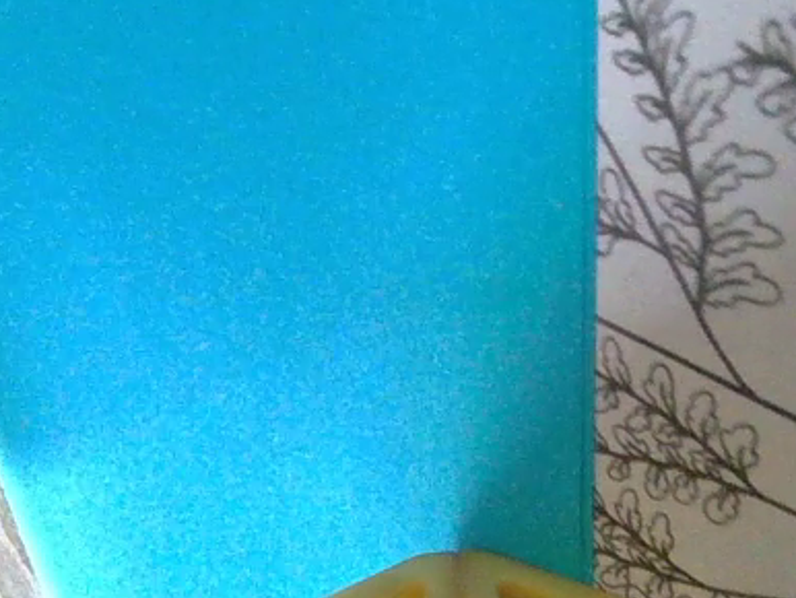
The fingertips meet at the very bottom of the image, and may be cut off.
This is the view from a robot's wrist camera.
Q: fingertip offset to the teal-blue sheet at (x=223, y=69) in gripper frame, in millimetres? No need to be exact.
left 25, then up 56, then forward 17
